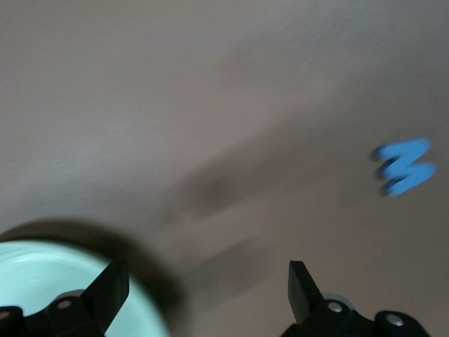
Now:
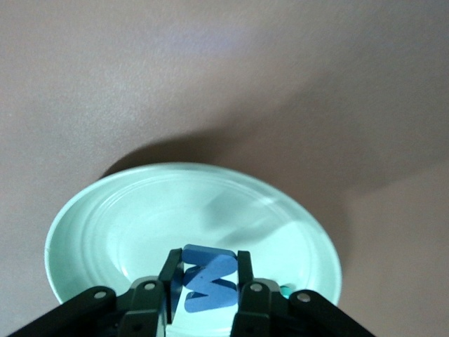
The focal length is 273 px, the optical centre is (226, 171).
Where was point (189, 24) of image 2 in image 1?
[57, 145]
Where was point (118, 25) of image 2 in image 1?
[8, 141]
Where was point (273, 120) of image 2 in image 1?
[119, 212]
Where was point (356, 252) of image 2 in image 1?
[198, 324]
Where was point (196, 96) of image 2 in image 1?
[62, 191]
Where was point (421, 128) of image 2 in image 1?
[227, 226]
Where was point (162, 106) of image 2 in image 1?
[37, 196]
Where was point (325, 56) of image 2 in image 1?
[150, 172]
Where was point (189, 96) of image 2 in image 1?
[57, 191]
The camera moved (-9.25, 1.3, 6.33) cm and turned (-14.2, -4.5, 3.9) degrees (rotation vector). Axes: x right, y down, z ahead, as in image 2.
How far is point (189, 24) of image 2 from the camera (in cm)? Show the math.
Match in image 1: (57, 145)
Lens distortion: small
With the camera's turn undone = (57, 145) rotated by (14.2, 4.5, -3.9) degrees = (74, 88)
Parallax in x = 74 - 189 = -115 px
Pixels from centre = 74 - 226 = -152 px
Depth = (focal length · move right - pixels from centre · move ahead) / parallax = (273 · (-9.25) - (-152) · 6.33) / (-115) = (-2525.25 - (-962.16)) / (-115) = -1563.09 / (-115) = 13.6 cm
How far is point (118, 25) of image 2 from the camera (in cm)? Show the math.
Match in image 1: (8, 141)
Lens distortion: small
With the camera's turn undone = (8, 141) rotated by (14.2, 4.5, -3.9) degrees = (27, 88)
Parallax in x = 27 - 118 = -91 px
Pixels from centre = 27 - 226 = -199 px
Depth = (focal length · move right - pixels from centre · move ahead) / parallax = (273 · (-9.25) - (-199) · 6.33) / (-91) = (-2525.25 - (-1259.67)) / (-91) = -1265.58 / (-91) = 13.9 cm
